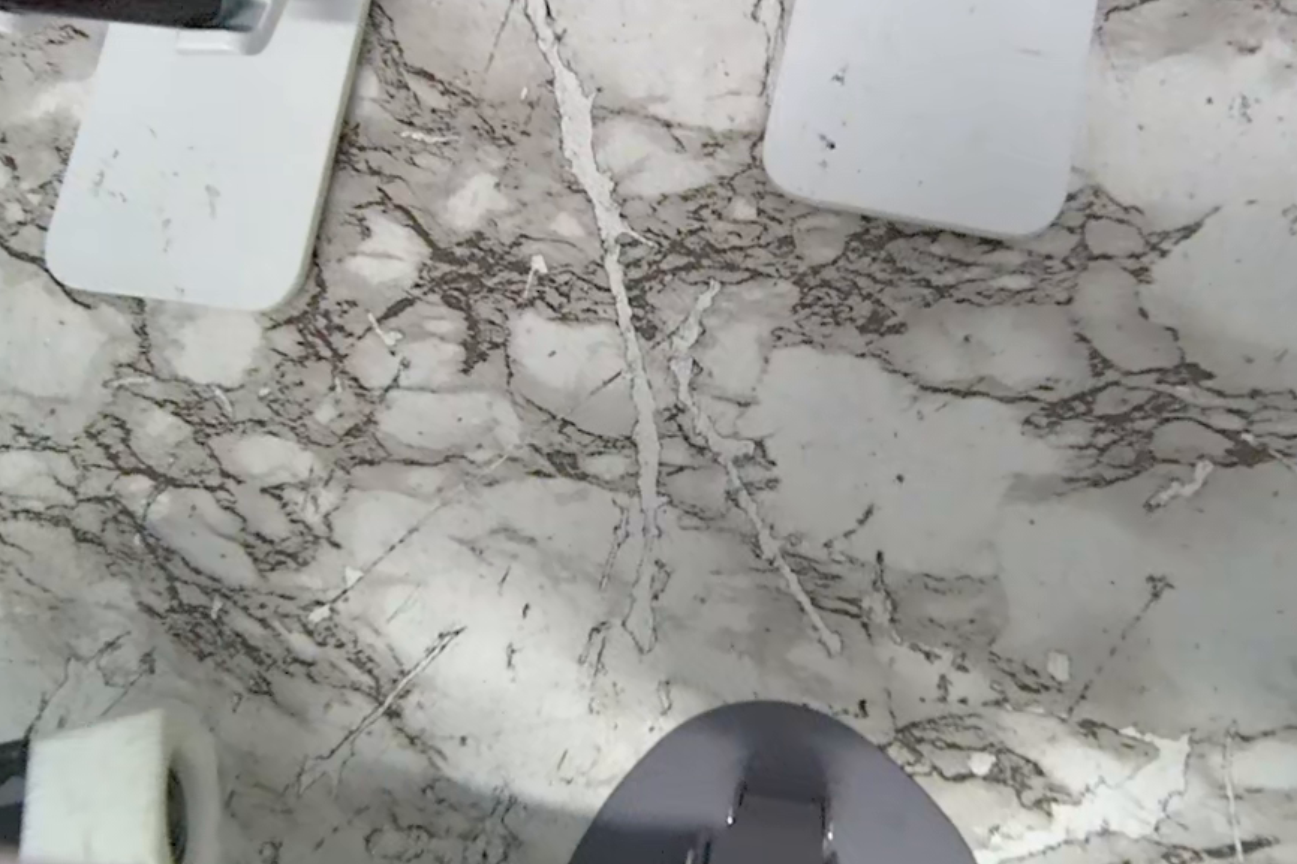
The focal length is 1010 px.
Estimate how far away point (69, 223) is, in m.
0.246
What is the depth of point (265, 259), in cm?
23.8
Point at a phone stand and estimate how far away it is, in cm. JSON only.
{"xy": [936, 32], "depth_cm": 22.9}
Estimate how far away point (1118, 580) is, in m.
0.208
